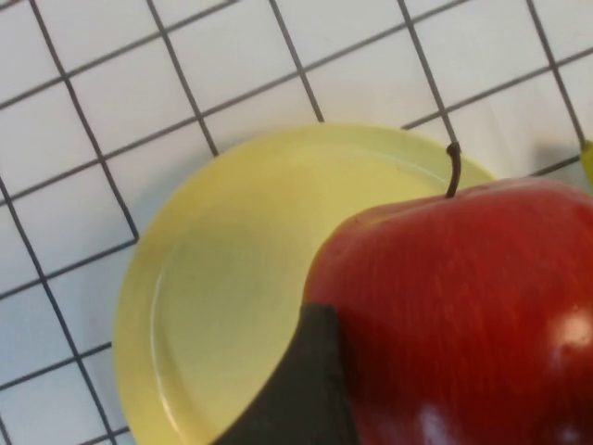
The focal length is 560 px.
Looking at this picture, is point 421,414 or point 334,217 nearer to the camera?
point 421,414

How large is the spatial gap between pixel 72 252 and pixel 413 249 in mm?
197

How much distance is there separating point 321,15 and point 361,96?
0.122ft

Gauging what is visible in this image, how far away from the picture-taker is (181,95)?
0.790 feet

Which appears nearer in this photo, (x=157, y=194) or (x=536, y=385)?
(x=536, y=385)

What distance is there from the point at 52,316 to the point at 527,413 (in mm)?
225

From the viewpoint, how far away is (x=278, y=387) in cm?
7.8

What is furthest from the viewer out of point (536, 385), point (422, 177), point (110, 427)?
point (110, 427)

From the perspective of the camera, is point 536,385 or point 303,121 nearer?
point 536,385

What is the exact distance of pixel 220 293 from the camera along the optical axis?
244 millimetres

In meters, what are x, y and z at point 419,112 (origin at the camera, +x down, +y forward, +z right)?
(-0.049, 0.232, 0.052)

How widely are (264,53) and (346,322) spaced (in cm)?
16.5

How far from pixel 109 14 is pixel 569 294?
221 mm

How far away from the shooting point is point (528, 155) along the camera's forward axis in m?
0.23

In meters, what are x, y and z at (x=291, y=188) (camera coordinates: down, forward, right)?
(-0.018, 0.237, -0.001)

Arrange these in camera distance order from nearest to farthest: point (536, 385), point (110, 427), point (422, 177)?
point (536, 385), point (422, 177), point (110, 427)

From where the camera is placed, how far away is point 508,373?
0.272ft

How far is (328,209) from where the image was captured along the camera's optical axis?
0.24m

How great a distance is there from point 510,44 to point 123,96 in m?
0.16

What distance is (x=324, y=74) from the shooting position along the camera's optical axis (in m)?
0.23

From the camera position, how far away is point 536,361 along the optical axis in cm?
8.2

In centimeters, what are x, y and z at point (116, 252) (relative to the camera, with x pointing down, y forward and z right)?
(1.0, 25.0, -7.9)

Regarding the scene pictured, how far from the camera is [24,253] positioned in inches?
10.00
